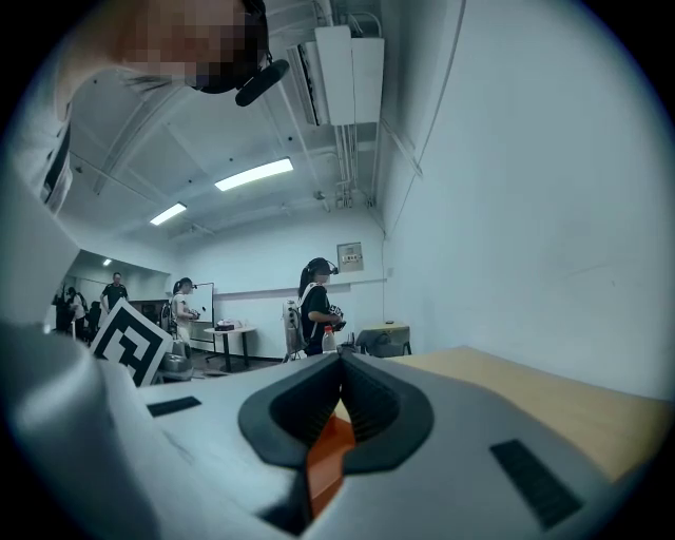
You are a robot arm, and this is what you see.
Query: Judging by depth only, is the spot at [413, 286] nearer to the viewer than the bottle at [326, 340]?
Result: No.
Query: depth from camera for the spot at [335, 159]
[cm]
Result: 225.2 cm.
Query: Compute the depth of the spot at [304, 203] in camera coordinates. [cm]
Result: 294.2 cm.
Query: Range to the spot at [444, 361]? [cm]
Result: 63.6 cm.
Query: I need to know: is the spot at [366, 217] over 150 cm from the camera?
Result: Yes.
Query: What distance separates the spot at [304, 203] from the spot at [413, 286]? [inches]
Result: 98.2 in.
